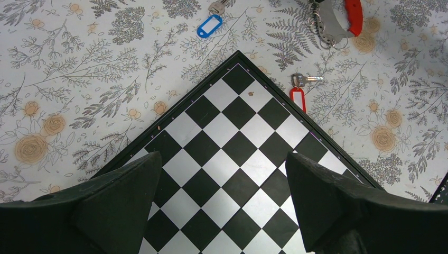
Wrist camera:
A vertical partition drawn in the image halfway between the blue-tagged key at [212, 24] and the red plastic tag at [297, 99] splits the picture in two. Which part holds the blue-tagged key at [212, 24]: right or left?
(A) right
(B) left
B
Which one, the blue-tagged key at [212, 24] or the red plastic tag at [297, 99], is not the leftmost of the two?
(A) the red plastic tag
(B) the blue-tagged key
A
